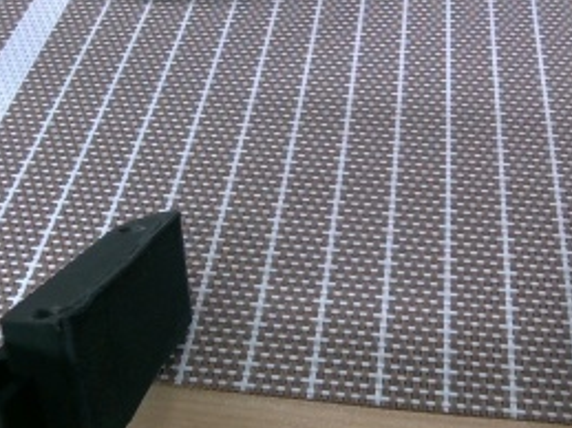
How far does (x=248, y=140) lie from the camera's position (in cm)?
12.5

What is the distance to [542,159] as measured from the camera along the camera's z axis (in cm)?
11.1

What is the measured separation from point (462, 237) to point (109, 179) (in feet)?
0.282

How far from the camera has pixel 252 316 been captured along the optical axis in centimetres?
10.4

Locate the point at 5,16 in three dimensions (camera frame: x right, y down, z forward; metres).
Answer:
(-0.083, -0.060, 0.156)

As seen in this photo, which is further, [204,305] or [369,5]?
[369,5]

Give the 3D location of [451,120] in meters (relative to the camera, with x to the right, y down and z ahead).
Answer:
(0.043, -0.025, 0.120)

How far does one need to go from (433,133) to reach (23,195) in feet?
0.333

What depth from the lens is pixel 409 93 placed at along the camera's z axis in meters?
0.126

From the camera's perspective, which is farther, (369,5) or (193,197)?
(369,5)

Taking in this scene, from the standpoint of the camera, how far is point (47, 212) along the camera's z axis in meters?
0.122

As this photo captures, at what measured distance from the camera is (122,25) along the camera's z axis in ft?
0.490

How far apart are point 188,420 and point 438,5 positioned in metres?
0.129

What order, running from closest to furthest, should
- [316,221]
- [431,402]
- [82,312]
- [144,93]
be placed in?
[82,312], [431,402], [316,221], [144,93]

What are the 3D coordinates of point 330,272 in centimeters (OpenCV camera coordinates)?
(1.0, 1.3, 10.6)

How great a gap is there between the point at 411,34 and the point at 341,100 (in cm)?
3.2

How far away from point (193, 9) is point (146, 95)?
0.035m

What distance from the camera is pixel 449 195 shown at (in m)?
0.110

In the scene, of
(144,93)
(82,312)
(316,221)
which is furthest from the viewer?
(144,93)

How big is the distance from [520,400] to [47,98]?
0.452 feet

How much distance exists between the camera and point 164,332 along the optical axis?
8.2 cm

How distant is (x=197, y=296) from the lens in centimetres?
10.7

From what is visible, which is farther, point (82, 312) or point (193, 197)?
point (193, 197)
